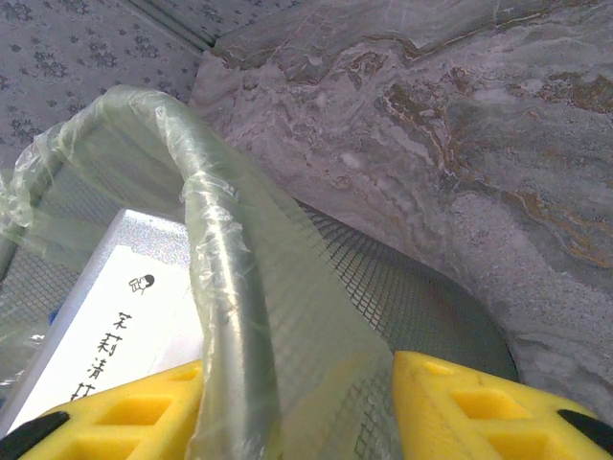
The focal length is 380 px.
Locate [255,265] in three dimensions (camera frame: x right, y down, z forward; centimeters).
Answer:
(-1.0, 0.7, 7.1)

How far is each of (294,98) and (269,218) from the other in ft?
1.568

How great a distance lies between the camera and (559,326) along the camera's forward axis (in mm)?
265

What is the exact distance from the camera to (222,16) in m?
0.689

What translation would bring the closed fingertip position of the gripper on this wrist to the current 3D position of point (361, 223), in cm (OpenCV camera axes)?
(5.6, -4.3, 30.7)

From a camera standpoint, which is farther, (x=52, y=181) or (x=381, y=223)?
(x=381, y=223)

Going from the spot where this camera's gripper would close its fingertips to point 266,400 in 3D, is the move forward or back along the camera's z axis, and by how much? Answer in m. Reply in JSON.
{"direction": "back", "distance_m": 0.032}

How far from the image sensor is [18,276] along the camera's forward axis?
21.9cm

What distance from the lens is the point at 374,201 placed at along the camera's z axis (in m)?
0.396

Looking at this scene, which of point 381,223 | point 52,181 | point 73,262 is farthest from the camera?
point 381,223

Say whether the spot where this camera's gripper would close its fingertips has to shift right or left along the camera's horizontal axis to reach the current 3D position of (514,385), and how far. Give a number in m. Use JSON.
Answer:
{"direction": "right", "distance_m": 0.039}

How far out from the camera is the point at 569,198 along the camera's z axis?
279 millimetres

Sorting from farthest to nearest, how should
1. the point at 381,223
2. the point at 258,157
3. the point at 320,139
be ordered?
the point at 258,157
the point at 320,139
the point at 381,223

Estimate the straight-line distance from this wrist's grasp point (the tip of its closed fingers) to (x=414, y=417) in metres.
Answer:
0.027

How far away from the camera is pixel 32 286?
224 mm

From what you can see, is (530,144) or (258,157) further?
(258,157)

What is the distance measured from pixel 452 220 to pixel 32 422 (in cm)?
32.8

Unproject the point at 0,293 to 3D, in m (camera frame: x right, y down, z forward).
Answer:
(-0.181, 0.037, 0.217)

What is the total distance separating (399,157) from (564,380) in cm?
23.7

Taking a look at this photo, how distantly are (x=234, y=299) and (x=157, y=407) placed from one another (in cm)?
2.7

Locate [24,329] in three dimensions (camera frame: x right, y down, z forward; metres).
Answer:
(-0.170, 0.059, 0.222)

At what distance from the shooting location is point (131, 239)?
140mm

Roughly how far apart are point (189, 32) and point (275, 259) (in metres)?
0.814

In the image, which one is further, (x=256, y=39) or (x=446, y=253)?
(x=256, y=39)

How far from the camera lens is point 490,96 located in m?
0.338

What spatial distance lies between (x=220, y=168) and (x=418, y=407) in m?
0.066

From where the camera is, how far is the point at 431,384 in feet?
0.238
